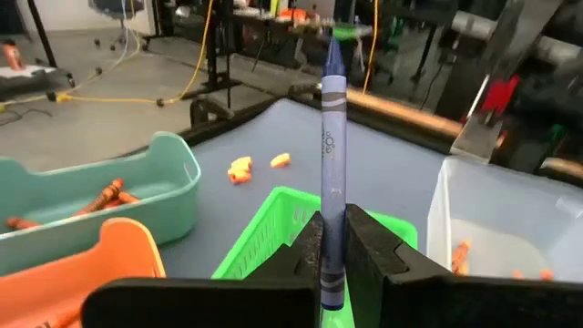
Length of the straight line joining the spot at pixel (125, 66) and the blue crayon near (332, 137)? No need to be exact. 381 centimetres
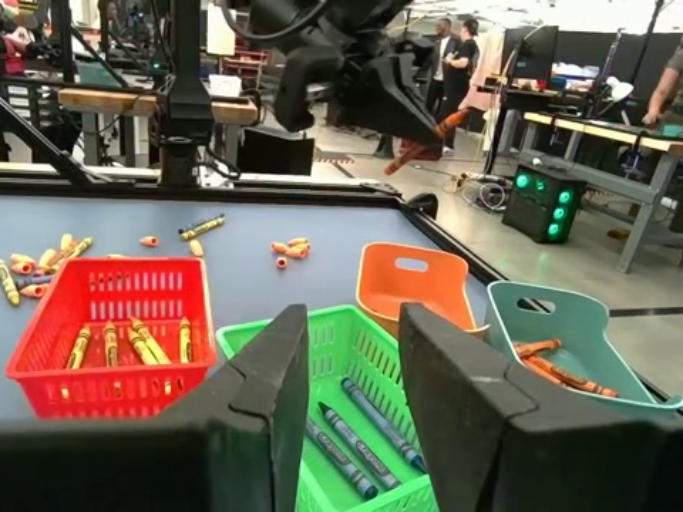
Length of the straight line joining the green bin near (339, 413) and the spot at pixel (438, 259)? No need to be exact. 21 centimetres
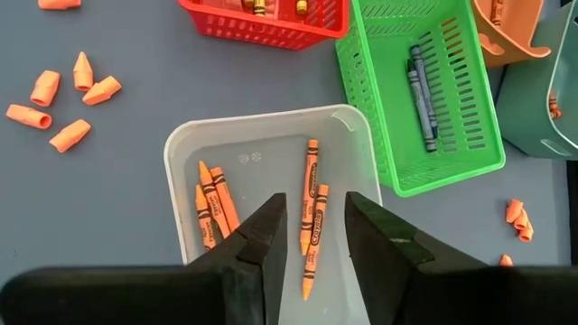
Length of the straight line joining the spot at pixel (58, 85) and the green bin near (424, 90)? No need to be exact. 30 centimetres
